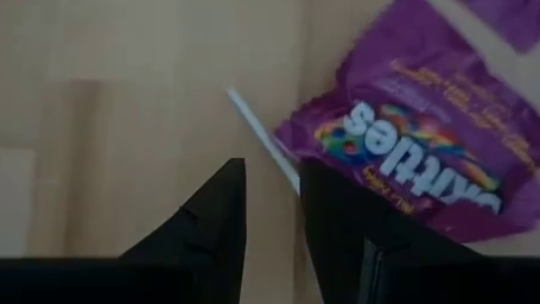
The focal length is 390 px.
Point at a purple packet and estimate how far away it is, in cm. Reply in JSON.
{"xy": [421, 127], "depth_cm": 12.6}
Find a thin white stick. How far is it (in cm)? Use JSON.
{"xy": [242, 106], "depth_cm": 13.8}
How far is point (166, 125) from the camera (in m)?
0.14
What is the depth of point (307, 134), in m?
0.13
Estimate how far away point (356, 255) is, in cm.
6.7
